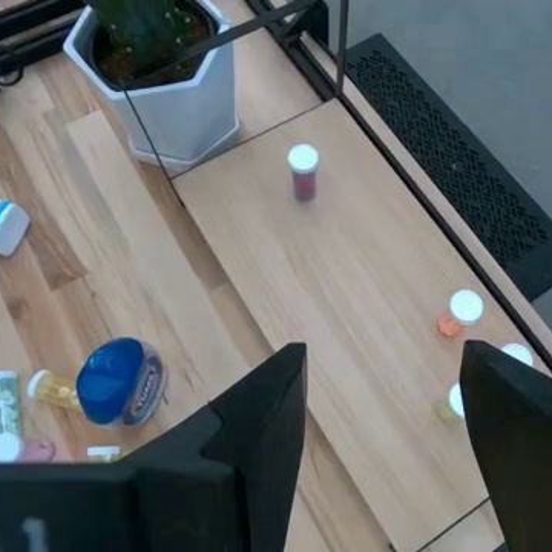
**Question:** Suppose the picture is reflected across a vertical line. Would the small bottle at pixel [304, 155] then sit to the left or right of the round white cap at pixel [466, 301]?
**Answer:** Right.

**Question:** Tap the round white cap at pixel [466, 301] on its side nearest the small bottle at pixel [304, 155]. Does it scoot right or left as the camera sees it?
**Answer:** Right.

